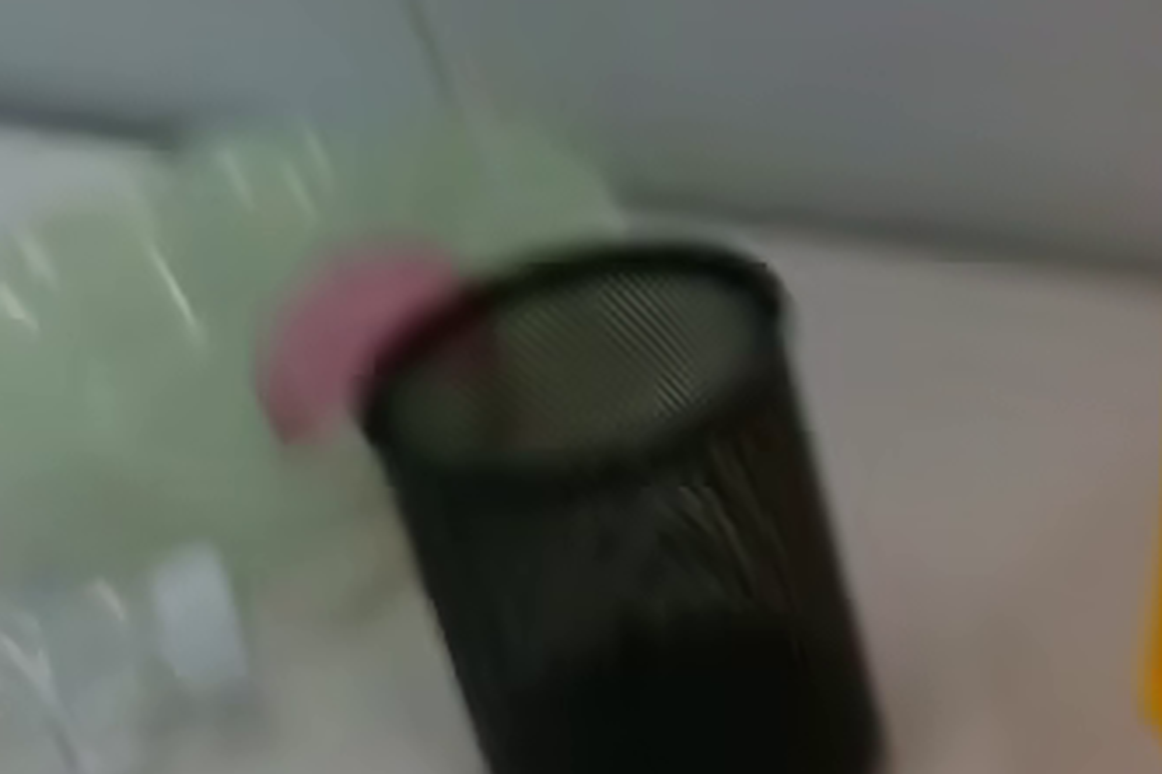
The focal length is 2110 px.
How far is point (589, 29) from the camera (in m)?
0.657
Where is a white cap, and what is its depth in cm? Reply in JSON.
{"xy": [197, 611], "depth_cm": 47.1}
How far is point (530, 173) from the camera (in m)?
0.614
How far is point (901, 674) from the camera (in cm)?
43.9
